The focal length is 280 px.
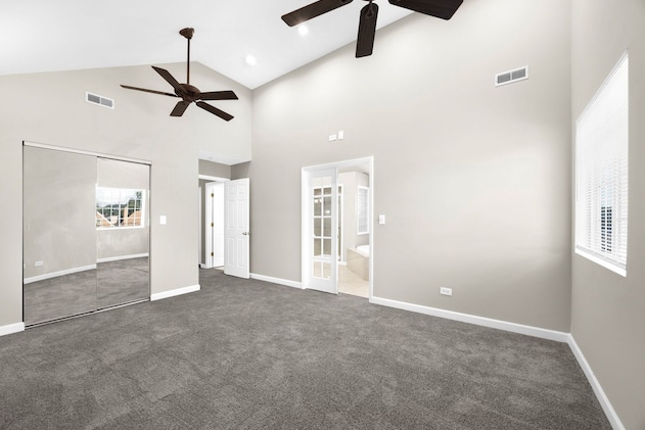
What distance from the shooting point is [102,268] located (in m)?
3.75

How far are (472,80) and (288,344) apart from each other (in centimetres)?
367

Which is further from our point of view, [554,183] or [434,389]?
[554,183]

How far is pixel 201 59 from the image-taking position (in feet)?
15.3

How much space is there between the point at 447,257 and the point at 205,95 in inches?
142

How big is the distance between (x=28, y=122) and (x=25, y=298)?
6.62 feet

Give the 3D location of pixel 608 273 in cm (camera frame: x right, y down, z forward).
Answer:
(190, 39, 183)

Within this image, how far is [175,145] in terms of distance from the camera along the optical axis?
452 centimetres

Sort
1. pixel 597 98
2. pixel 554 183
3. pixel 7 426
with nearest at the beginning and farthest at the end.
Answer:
pixel 7 426 → pixel 597 98 → pixel 554 183

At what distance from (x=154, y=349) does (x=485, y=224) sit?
3773 millimetres

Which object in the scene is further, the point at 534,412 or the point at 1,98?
the point at 1,98

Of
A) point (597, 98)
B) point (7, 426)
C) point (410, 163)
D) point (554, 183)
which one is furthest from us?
point (410, 163)

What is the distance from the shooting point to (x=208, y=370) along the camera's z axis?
2290 mm

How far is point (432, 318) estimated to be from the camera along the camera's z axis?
11.4ft

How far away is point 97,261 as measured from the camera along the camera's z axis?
369 cm

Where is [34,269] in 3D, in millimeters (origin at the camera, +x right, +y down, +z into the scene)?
(-3347, 630, 3185)

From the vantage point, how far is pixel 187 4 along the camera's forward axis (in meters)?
2.96

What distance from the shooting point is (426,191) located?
11.9 ft

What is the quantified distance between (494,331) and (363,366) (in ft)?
5.67

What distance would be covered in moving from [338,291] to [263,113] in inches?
148

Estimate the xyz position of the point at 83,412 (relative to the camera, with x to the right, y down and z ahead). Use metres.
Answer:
(-1.56, 1.29, 1.79)

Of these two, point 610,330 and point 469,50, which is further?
point 469,50

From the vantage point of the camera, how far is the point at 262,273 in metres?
5.47
